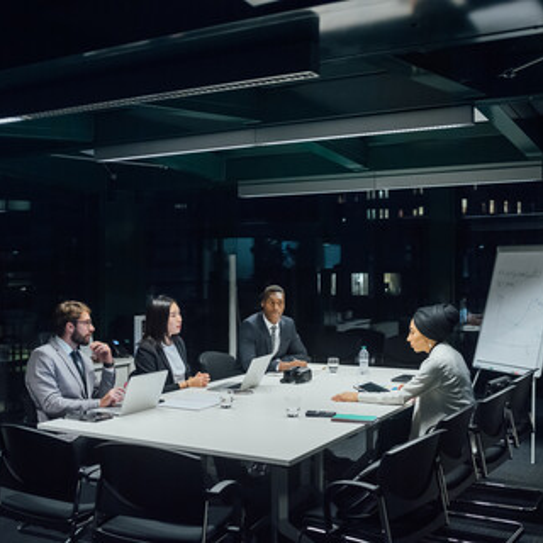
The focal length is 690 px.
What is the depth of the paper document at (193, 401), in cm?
415.2
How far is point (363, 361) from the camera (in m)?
5.418
